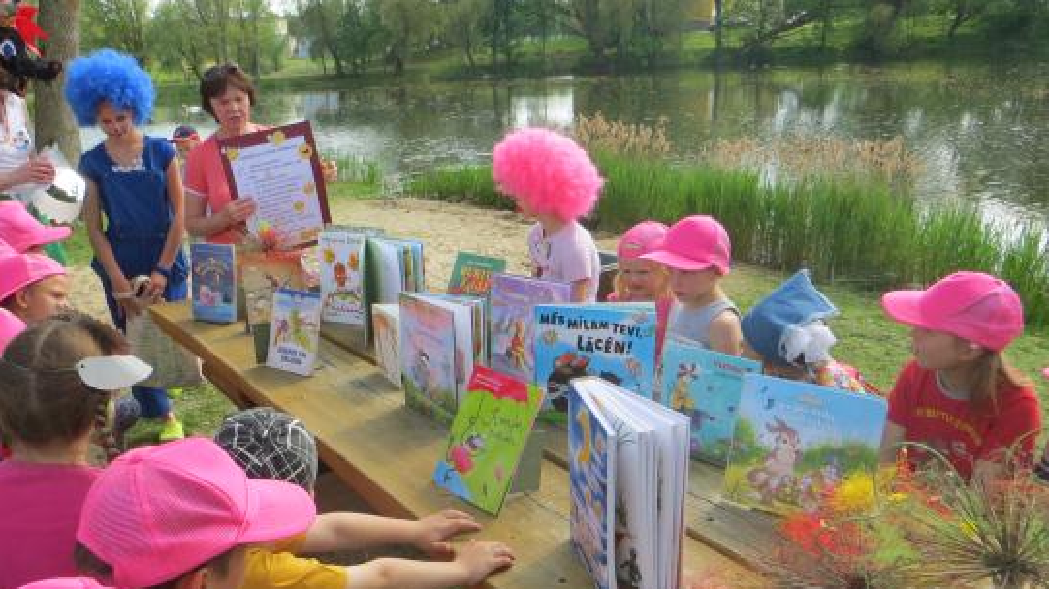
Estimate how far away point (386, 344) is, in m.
2.523
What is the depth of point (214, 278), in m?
3.365
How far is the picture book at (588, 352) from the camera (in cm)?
193.4
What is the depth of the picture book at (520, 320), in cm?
216.2
